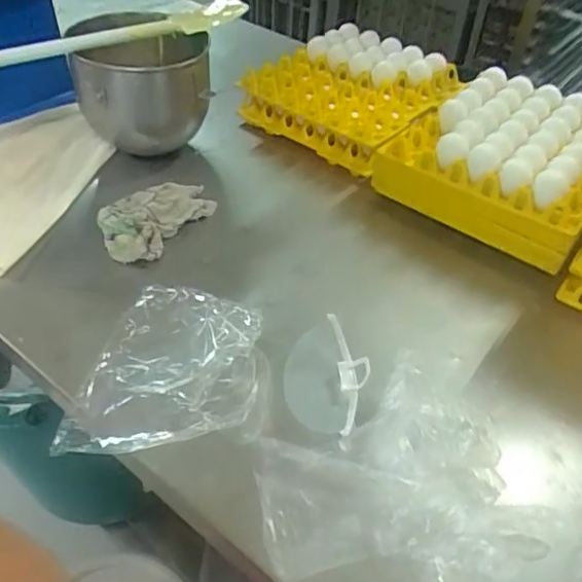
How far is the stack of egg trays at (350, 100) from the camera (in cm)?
98.4
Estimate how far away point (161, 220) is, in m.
0.758
